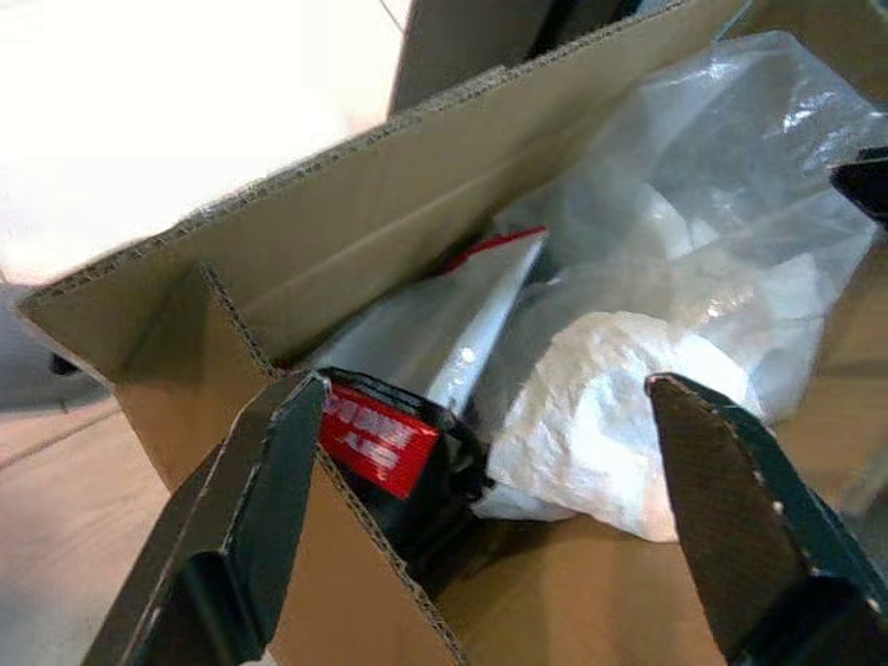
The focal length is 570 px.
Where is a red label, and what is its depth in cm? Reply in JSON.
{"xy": [378, 440], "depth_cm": 26.3}
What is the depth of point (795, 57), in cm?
29.5
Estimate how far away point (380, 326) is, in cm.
33.0
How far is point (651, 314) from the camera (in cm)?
27.3
